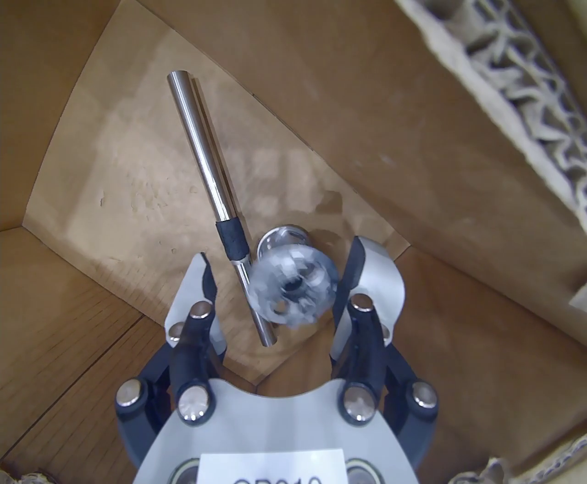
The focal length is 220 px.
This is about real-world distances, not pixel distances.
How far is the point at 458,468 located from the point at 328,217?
0.156 metres

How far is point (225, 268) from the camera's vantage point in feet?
0.667

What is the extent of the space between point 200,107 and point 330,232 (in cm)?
13.8

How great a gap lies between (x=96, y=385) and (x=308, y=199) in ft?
0.688

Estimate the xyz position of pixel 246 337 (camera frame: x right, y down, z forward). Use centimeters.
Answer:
(-4.2, 9.6, 22.5)

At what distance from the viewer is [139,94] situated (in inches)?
6.21

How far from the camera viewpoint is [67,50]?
12.9cm

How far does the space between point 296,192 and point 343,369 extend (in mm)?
135

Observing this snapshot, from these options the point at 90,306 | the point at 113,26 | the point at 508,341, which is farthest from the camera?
the point at 90,306

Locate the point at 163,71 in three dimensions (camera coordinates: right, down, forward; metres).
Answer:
(-0.090, -0.123, 0.152)

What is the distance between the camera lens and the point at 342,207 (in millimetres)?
182

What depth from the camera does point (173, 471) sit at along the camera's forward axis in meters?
0.046

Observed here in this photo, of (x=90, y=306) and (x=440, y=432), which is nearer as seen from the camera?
(x=440, y=432)

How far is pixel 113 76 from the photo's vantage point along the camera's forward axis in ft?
0.502

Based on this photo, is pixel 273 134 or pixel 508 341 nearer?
pixel 508 341

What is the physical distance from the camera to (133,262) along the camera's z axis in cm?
20.3

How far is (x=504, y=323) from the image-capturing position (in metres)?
0.101

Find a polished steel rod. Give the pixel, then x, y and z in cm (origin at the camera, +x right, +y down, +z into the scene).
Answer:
[201, 151], at (-6.3, -6.4, 15.7)
